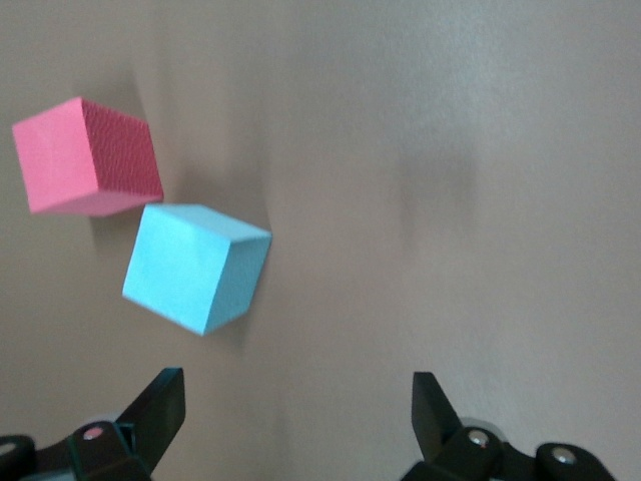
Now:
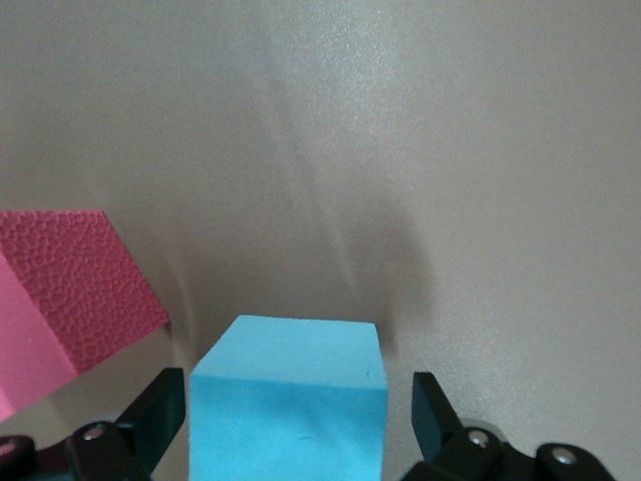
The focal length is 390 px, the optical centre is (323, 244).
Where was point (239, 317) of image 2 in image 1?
[199, 205]
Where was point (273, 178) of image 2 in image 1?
[241, 129]
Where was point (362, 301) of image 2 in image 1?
[270, 218]
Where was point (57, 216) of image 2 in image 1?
[118, 116]
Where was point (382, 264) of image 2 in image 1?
[287, 198]
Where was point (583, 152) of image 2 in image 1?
[427, 163]
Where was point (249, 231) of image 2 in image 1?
[220, 157]
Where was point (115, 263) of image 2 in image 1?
[142, 152]
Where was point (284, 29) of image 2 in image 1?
[271, 42]
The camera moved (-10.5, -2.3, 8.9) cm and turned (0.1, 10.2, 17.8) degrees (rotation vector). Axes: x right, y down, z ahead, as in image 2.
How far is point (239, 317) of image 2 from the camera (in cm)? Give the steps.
Same point in image 1: (199, 205)
Lens distortion: small
With the camera's turn undone = (199, 205) rotated by (-0.1, -10.2, -17.8) degrees = (112, 257)
Disparity in x = 112 - 239 = -127 px
Pixels from centre = 112 - 323 = -211 px
Depth = (focal length * move right - pixels from centre * move ahead) / disparity = (390 * (-10.5) - (-211) * 8.9) / (-127) = (-4095 - (-1877.9)) / (-127) = -2217.1 / (-127) = 17.5 cm
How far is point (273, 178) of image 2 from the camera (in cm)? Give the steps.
Same point in image 1: (241, 129)
Lens distortion: small
With the camera's turn undone = (241, 129) rotated by (-0.1, -10.2, -17.8) degrees = (132, 166)
Disparity in x = 132 - 273 = -141 px
Pixels from centre = 132 - 323 = -191 px
Depth = (focal length * move right - pixels from centre * move ahead) / disparity = (390 * (-10.5) - (-191) * 8.9) / (-141) = (-4095 - (-1699.9)) / (-141) = -2395.1 / (-141) = 17.0 cm
